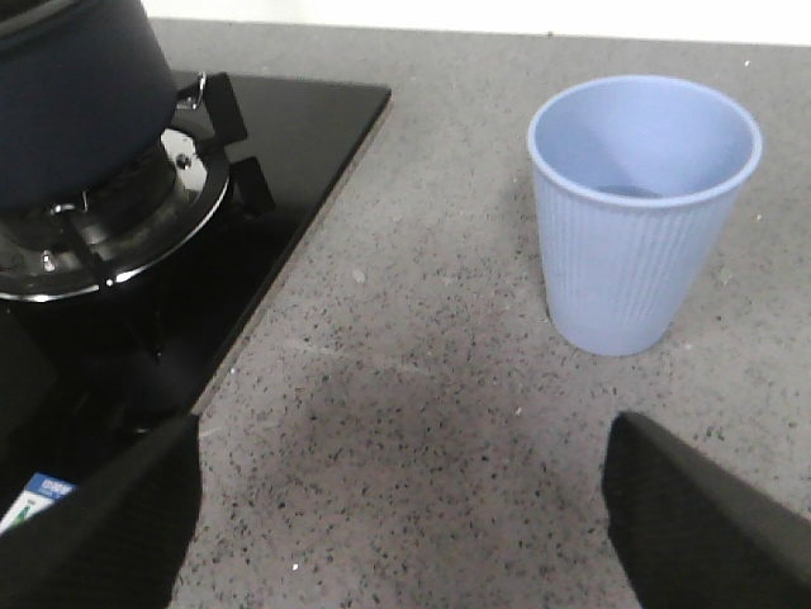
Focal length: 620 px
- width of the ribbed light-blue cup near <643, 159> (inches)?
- 3 in
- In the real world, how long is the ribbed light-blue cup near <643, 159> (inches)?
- 5 in
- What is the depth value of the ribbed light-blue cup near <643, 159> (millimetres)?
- 277 mm
